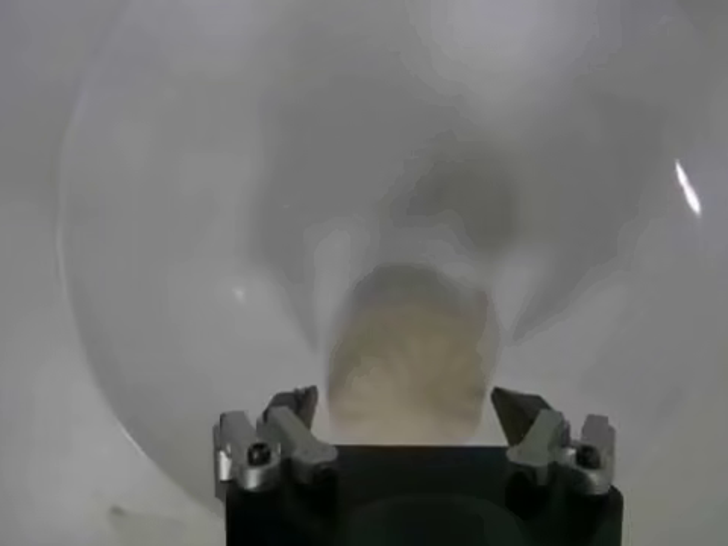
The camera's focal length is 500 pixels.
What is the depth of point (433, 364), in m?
0.252
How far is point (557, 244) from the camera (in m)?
0.258
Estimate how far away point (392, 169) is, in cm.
24.2
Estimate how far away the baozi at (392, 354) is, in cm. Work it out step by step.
Actual size ≈ 8.6 cm
Edges: (329, 354), (495, 354)
Size in pixels = 495 − 329 = 166 px
Depth = focal length × actual size / size in pixels = 500 × 8.6 / 166 = 25.9 cm
